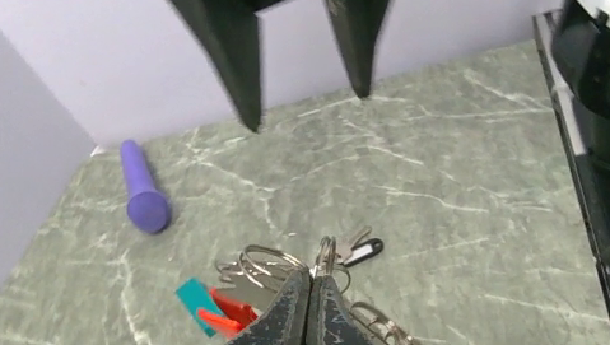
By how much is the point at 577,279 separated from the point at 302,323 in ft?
1.229

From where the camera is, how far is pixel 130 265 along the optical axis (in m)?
0.657

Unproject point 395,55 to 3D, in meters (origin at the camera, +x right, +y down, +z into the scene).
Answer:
(0.125, -0.159, 0.762)

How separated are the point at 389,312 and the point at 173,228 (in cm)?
32.2

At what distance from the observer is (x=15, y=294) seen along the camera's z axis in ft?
2.324

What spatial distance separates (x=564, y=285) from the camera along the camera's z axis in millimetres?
409

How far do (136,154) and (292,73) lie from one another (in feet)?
0.819

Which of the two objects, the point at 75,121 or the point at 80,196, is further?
the point at 75,121

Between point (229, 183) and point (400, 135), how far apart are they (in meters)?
0.222

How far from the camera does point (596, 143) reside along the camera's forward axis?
0.451 meters

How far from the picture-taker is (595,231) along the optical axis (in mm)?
430

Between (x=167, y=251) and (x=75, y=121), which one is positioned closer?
(x=167, y=251)

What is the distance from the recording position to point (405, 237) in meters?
0.513

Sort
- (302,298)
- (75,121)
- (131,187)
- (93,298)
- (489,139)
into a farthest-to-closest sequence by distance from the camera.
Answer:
(75,121)
(131,187)
(93,298)
(489,139)
(302,298)

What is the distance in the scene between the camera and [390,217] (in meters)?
0.542

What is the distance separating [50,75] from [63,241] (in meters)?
0.275

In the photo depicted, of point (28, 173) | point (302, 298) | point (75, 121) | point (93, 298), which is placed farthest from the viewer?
point (75, 121)

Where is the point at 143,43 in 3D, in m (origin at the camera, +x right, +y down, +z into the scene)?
(-0.227, -0.180, 0.811)

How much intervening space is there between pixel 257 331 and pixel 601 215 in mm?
422

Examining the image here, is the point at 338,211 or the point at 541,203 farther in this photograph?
the point at 338,211

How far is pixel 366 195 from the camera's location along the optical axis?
1.906ft

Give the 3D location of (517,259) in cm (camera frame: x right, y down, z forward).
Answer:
(17.8, 7.2, 44.4)

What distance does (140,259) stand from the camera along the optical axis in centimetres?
65.6
